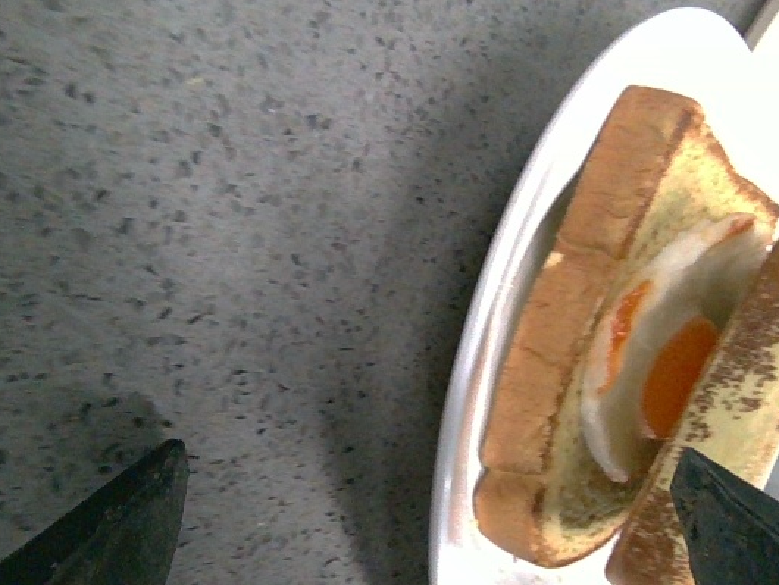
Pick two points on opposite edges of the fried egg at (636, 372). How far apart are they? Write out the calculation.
Real size ≈ 7.3 cm
Opposite edges: (592, 455), (717, 222)
Apparent size = √((717 - 592)² + (455 - 222)²) = 264 px
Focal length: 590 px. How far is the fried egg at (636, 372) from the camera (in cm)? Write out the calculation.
Depth = focal length × real size / apparent size = 590 × 7.3 / 264 = 16.3 cm
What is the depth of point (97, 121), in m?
0.084
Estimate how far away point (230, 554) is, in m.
0.120
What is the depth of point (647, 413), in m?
0.158
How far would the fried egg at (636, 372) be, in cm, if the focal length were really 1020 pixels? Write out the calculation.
Depth = focal length × real size / apparent size = 1020 × 7.3 / 264 = 28.2 cm
